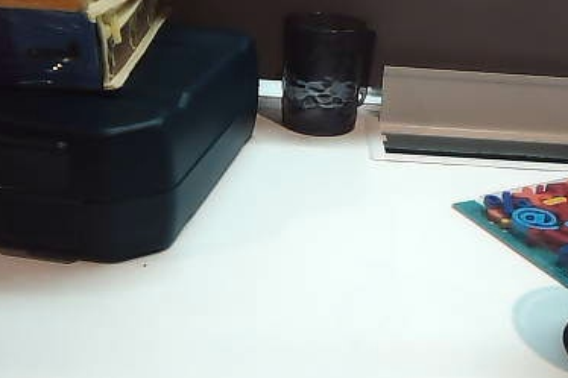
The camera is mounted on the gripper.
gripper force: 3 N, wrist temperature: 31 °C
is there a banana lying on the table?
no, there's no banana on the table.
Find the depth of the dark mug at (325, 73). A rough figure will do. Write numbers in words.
twenty-five inches
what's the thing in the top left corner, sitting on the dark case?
it looks like a thick, worn book with a dark blue part and yellowed edges.
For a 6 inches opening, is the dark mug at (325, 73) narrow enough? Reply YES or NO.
YES
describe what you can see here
a white surface has a big dark case on the left with a thick book on top of it, and a black mug stands near the back. to the right of the mug there's a pale, boxy thing against a dark background. a colorful item with a teal edge pokes in from the right side.
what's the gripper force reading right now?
3 N
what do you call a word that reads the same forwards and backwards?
a palindrome
